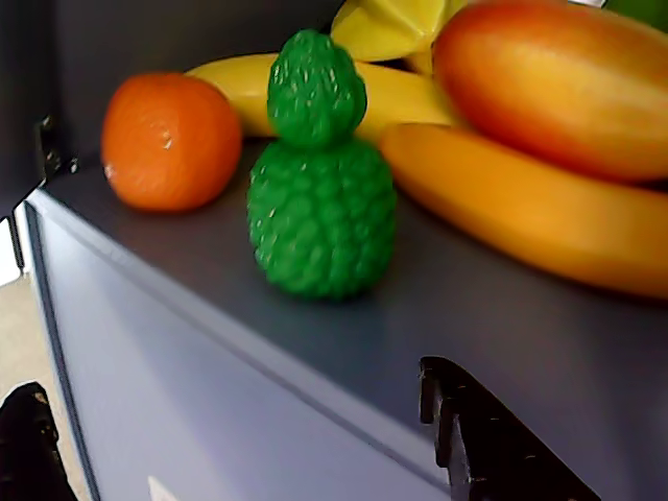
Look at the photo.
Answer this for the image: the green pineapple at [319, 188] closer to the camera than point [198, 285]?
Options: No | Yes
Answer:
Yes
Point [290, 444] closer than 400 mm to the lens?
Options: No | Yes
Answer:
Yes
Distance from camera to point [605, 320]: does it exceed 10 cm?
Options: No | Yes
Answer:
Yes
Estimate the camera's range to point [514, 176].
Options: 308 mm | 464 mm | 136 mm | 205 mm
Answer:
205 mm
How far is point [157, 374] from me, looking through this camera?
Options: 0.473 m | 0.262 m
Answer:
0.262 m
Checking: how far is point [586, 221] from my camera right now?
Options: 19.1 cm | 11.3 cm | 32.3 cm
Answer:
19.1 cm
